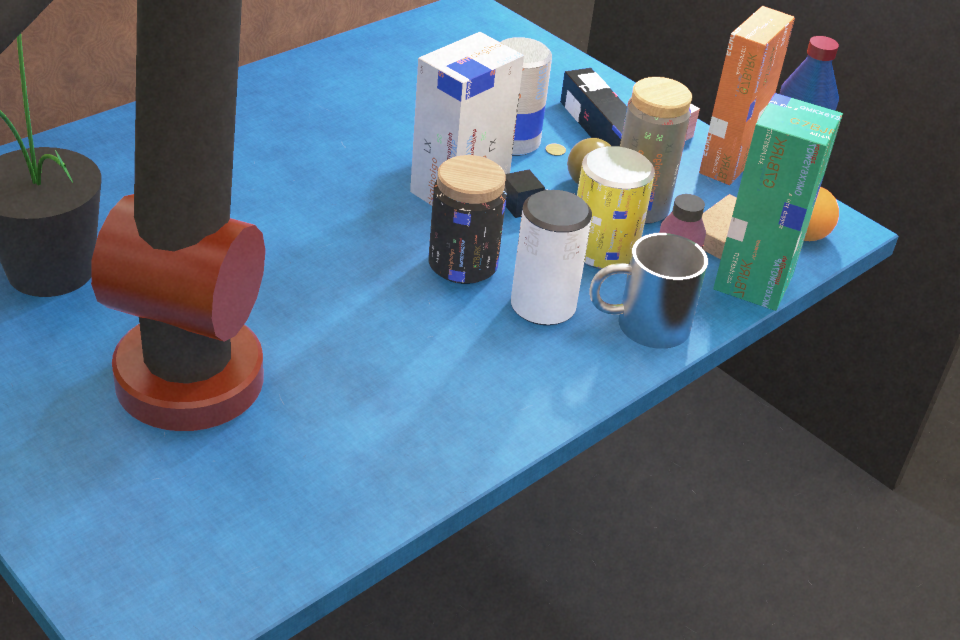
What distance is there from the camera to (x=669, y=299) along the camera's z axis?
1223 millimetres

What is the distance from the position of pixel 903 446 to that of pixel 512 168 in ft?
2.749

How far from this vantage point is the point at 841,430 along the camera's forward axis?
2024 millimetres

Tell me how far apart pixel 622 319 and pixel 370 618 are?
26.43 inches

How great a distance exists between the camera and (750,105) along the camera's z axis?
142.6 cm

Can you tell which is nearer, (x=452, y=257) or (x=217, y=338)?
(x=217, y=338)

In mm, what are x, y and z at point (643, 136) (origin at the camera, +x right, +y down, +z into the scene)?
(170, -191, 1346)

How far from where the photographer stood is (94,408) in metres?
1.137

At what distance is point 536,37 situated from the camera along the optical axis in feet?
5.671

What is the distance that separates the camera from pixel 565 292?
1.248m

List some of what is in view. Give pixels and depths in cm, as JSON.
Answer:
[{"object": "mug", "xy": [655, 296], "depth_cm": 122.4}, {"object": "jar", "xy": [467, 219], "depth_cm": 125.5}]

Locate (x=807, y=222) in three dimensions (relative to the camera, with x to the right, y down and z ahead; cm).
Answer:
(33.0, -9.8, 130.2)

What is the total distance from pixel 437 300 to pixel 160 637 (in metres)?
0.459

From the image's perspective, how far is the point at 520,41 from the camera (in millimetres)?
1461

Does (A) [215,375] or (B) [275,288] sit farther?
(B) [275,288]

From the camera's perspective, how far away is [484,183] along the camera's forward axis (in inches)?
49.24

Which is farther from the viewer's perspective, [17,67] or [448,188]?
[17,67]

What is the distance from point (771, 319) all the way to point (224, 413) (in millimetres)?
564
